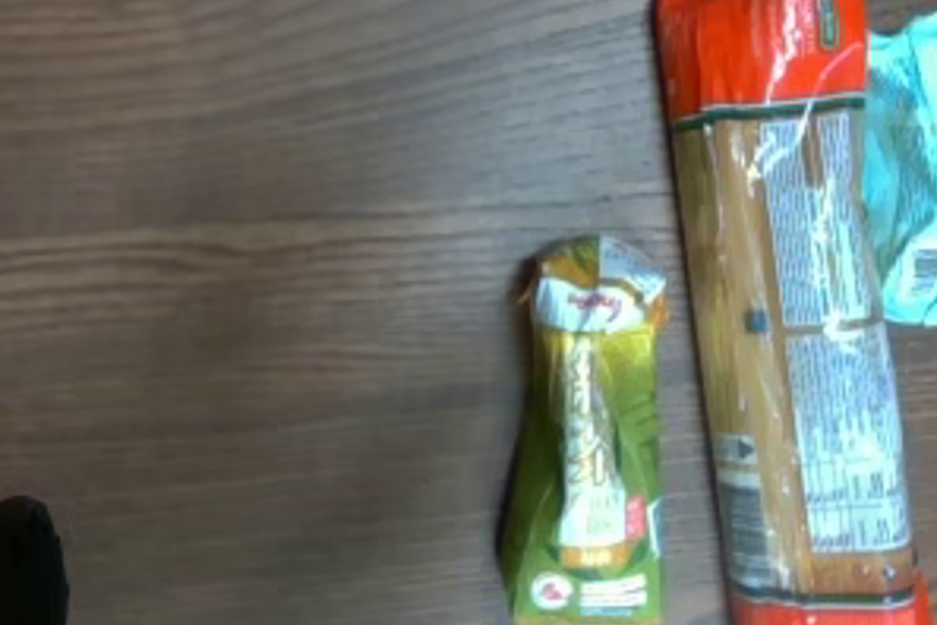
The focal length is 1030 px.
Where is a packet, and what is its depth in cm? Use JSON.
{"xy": [758, 39], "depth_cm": 37.3}
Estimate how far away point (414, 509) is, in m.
0.397
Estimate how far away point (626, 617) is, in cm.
36.3
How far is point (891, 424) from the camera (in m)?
0.376
